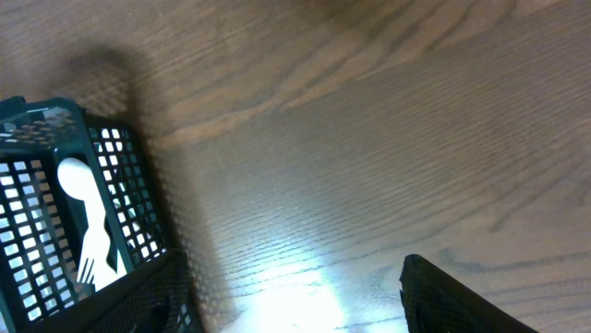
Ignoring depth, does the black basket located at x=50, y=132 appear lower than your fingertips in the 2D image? no
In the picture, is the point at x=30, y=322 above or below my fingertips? below
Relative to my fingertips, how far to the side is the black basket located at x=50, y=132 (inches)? 9.0 in to the left
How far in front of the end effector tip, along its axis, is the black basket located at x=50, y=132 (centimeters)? 19.2 cm
